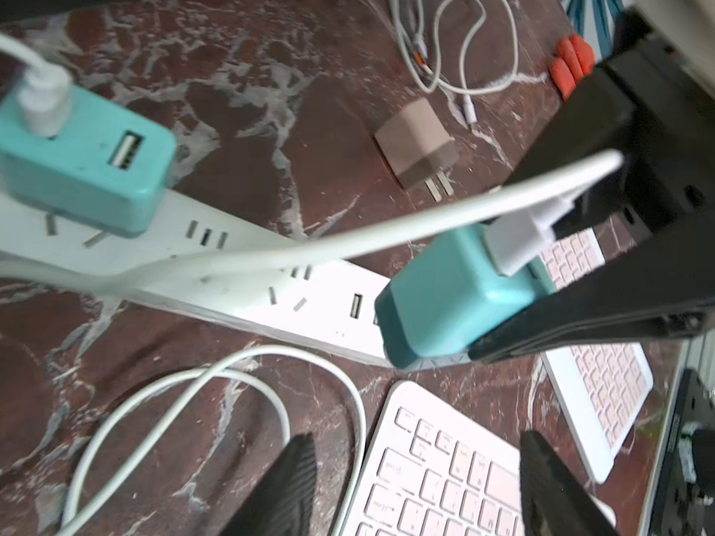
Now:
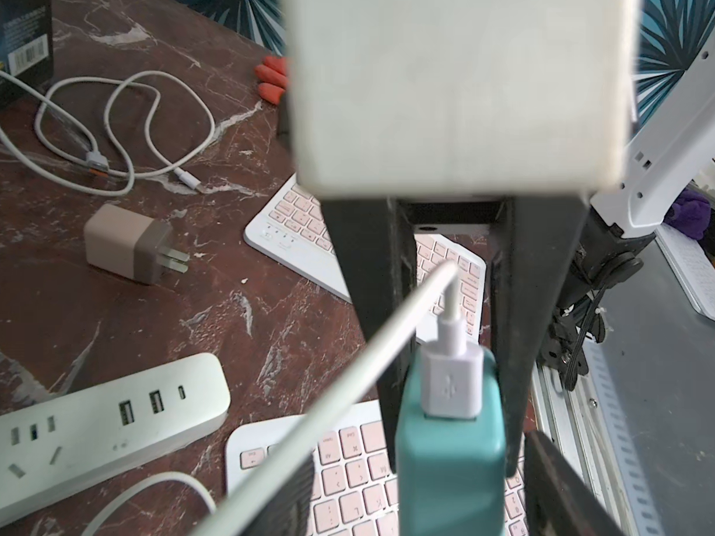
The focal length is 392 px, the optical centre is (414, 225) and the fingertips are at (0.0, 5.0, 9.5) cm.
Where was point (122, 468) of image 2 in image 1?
[320, 347]
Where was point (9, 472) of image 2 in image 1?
[267, 293]
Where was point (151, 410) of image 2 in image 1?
[370, 317]
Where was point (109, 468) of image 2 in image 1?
[315, 342]
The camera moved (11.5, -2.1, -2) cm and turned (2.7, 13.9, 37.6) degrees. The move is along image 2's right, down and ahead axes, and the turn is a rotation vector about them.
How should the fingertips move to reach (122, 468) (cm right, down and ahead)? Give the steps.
Same point in image 1: (320, 347)
Lens distortion: small
Without the rotation = (320, 347) rotated by (-2.7, -13.9, -37.6) degrees = (328, 441)
Shift in x = 328 - 122 = 206 px
Pixels from centre = 328 - 414 = -86 px
Depth = (focal length * move right - pixels from centre * move ahead) / shift = (392 * 11.5 - (-86) * (-2)) / 206 = (4508 - 172) / 206 = 4336 / 206 = 21.0 cm
Right of the camera ≈ -15.7 cm
Down from the camera ≈ 12.1 cm
From the fingertips = (right, down, depth) - fingertips = (-15.7, 12.1, 21.0) - (0.0, 5.0, 9.5) = (-15.7, 7.1, 11.5) cm
If I closed now, would that point be between the fingertips? no
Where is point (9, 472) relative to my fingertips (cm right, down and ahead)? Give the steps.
Same point in image 1: (267, 293)
Lens distortion: small
Without the rotation = (267, 293) rotated by (-2.7, -13.9, -37.6) degrees = (242, 438)
Shift in x = 242 - 9 = 233 px
Pixels from centre = 242 - 414 = -172 px
Depth = (focal length * move right - pixels from centre * move ahead) / shift = (392 * 11.5 - (-172) * (-2)) / 233 = (4508 - 344) / 233 = 4164 / 233 = 17.9 cm
Right of the camera ≈ -18.6 cm
Down from the camera ≈ 10.6 cm
From the fingertips = (right, down, depth) - fingertips = (-18.6, 10.6, 17.9) - (0.0, 5.0, 9.5) = (-18.6, 5.6, 8.4) cm
If I closed now, would that point be between the fingertips? no
